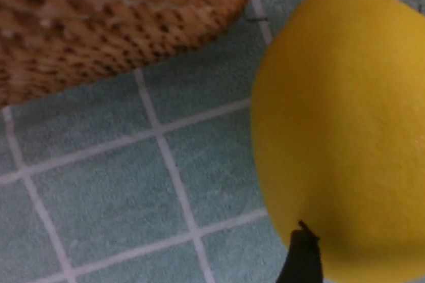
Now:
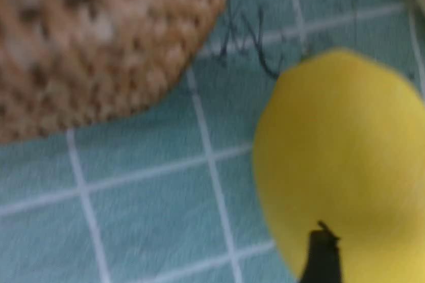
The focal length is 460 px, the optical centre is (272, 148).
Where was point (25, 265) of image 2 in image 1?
[108, 208]
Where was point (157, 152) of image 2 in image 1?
[228, 87]
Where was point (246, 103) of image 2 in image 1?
hidden
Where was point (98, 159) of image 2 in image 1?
[169, 98]
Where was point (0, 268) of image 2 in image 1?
[84, 212]
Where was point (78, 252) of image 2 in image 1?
[158, 193]
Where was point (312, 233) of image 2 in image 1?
on the gripper
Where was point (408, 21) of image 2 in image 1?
out of view
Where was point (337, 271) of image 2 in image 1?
on the gripper
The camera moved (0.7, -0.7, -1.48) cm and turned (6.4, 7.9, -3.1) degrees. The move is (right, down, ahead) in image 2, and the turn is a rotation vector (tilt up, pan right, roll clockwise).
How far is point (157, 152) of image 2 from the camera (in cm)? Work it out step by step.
Same point in image 1: (228, 87)
Lens distortion: small
Corrected for the turn = (228, 87) rotated by (-6.4, -7.9, 3.1) degrees = (165, 134)
Parallax in y = 134 - 152 = -18 px
Pixels from centre = 134 - 148 = -14 px
Depth = (focal length × move down - pixels from centre × move ahead) / parallax = (460 × (-0.7) - (-14) × (-1.48)) / (-18) = (-322 - 20.72) / (-18) = -342.72 / (-18) = 19.0 cm
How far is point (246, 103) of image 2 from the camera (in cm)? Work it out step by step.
Same point in image 1: hidden, so can't triangulate
Depth by eye ≈ 19.9 cm
